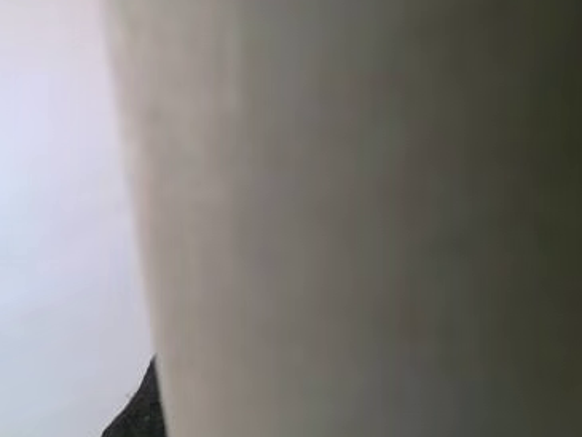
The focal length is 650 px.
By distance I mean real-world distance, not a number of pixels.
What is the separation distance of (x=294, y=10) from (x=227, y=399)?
0.037m

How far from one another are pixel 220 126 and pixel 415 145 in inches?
0.59

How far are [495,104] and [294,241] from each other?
0.062 feet

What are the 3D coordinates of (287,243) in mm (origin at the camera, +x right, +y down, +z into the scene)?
(0, 2, 53)

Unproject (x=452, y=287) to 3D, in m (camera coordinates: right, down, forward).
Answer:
(0.013, 0.006, 0.053)

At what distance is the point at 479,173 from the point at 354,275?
0.013 m

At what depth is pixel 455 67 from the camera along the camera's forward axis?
1.86 inches

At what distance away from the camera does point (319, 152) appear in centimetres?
4.9

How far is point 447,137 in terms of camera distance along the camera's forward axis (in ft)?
0.163

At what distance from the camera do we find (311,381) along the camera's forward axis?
2.28 inches

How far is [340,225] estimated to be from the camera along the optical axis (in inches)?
2.07

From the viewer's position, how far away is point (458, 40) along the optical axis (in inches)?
1.81

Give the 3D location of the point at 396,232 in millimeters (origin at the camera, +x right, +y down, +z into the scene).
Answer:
(9, 1, 52)

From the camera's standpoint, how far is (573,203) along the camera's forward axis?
4.8 centimetres

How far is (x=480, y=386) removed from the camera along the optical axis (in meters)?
0.055

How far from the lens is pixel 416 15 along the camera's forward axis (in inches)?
1.79

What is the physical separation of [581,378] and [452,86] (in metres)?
0.027
